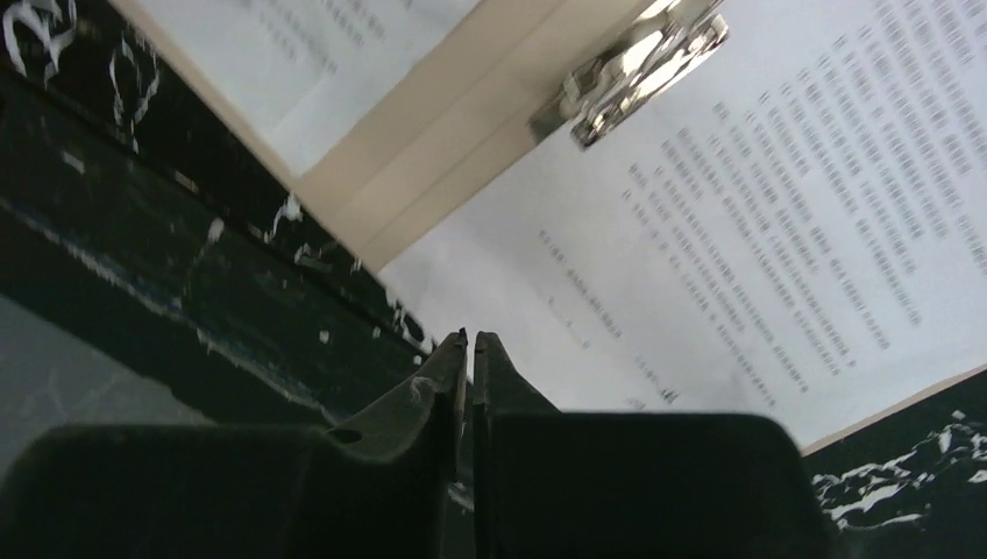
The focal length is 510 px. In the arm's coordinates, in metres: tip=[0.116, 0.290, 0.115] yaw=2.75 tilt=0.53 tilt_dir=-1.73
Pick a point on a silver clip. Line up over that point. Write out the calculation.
Silver clip: pixel (634, 64)
Spot straight below the gripper: (502, 248)
Gap right in the picture ≈ 0.054 m
Gap up in the picture ≈ 0.082 m
Picture right, in the arm's axes = (cos(yaw), sin(yaw)) = (cos(2.75), sin(2.75)) = (-0.924, 0.382)
Picture up, in the arm's axes = (-sin(yaw), cos(yaw)) = (-0.382, -0.924)
Move = gap right × picture right + gap up × picture up = 0.054 × (-0.924, 0.382) + 0.082 × (-0.382, -0.924) = (-0.081, -0.055) m
New position = tip + move = (0.116, 0.290) + (-0.081, -0.055) = (0.035, 0.235) m
Distance to move = √((-0.081)² + (-0.055)²) = 0.098 m
Lined up to begin with (within 0.02 m)? 0.098 ≥ 0.02, so no
